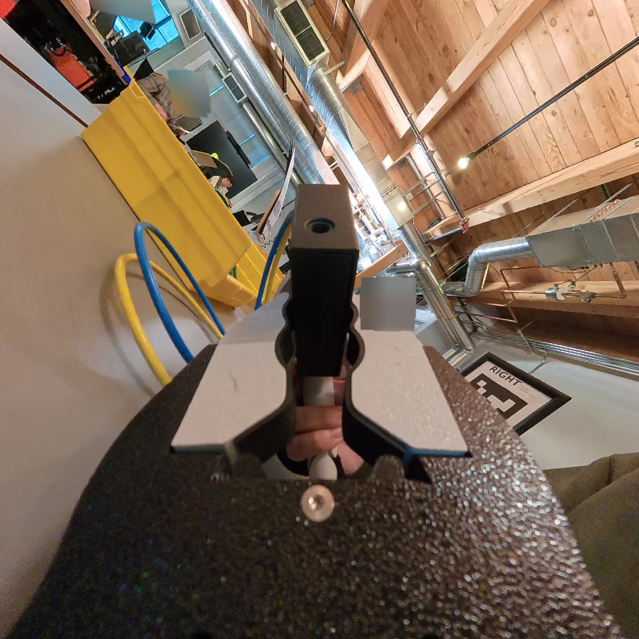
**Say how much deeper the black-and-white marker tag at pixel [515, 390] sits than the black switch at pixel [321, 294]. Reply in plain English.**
The gap is 0.619 m.

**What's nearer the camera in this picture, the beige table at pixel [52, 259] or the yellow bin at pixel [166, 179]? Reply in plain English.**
The closer one is the beige table.

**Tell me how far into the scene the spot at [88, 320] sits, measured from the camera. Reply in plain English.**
0.156 m.

